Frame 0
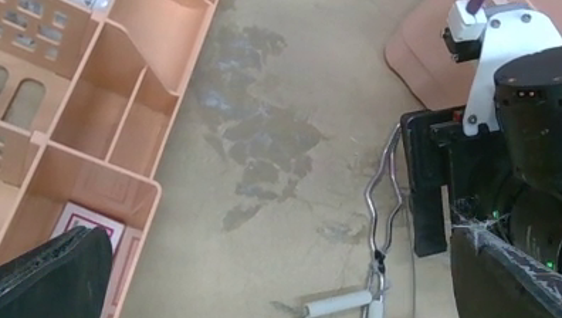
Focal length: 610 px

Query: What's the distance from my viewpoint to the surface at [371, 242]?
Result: 0.475 m
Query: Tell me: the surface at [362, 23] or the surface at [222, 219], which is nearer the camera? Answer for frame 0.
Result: the surface at [222, 219]
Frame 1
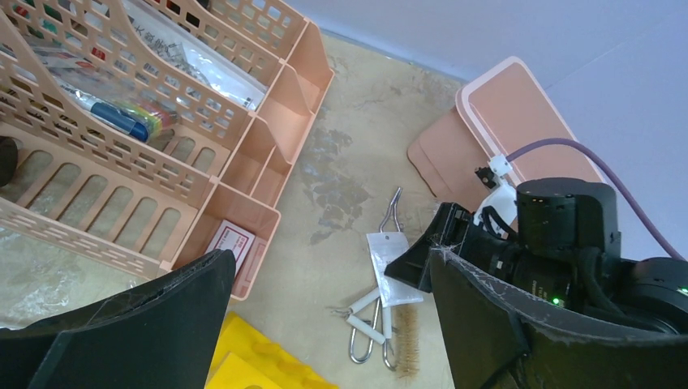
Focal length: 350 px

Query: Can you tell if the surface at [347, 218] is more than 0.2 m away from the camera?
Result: yes
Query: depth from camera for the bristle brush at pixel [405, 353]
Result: 0.419 m
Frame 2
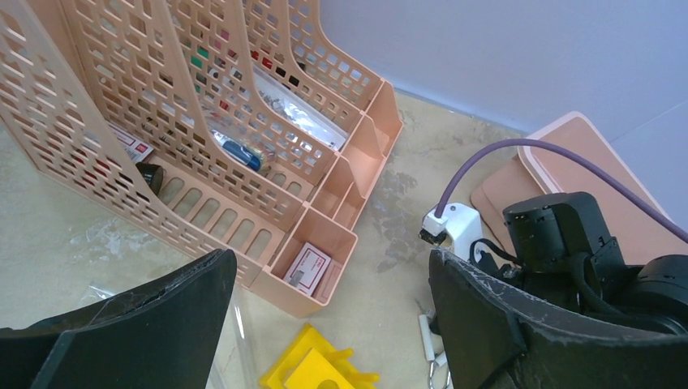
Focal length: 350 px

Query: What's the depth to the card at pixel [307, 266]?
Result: 0.410 m
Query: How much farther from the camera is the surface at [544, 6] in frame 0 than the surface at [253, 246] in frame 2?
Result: 0.187 m
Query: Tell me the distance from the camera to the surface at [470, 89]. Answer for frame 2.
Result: 0.660 m
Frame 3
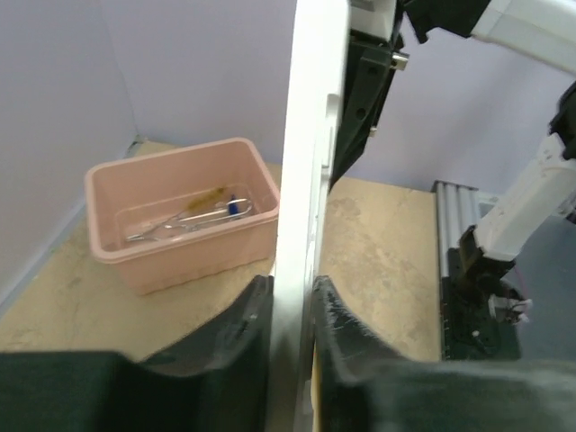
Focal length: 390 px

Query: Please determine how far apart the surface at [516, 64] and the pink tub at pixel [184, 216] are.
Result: 0.675 m
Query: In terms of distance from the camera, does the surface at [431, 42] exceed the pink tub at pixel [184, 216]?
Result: no
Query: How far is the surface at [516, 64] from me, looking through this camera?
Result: 0.657 m
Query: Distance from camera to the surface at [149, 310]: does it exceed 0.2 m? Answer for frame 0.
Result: yes
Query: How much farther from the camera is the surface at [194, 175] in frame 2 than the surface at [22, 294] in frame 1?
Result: 0.129 m
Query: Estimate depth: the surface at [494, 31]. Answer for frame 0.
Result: 0.342 m
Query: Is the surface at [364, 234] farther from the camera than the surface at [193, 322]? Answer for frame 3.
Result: yes
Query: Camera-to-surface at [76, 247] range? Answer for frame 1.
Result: 0.288 m
